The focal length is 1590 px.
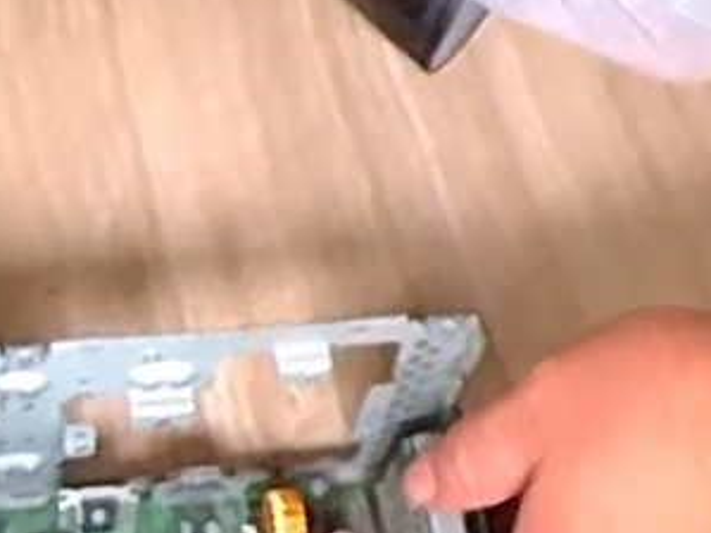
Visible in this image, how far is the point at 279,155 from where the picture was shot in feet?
1.924

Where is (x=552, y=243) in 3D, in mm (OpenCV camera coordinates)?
(69, -8, 576)

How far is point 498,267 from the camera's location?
56.6 cm

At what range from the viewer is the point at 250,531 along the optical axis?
19.08 inches

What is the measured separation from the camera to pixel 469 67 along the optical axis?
61.2 centimetres

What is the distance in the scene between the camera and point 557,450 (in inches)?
15.93

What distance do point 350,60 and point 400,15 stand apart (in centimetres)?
3.2

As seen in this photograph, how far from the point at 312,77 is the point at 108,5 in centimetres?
8.4

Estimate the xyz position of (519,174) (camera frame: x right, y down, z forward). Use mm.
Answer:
(59, -33, 589)

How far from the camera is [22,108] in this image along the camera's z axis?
57.9cm

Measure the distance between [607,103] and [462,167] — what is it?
59mm

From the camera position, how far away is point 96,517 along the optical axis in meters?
0.461

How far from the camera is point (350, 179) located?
23.12 inches

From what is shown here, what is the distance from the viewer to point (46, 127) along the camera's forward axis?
1.887ft

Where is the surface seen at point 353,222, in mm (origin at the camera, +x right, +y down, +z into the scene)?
(-1, -16, 571)
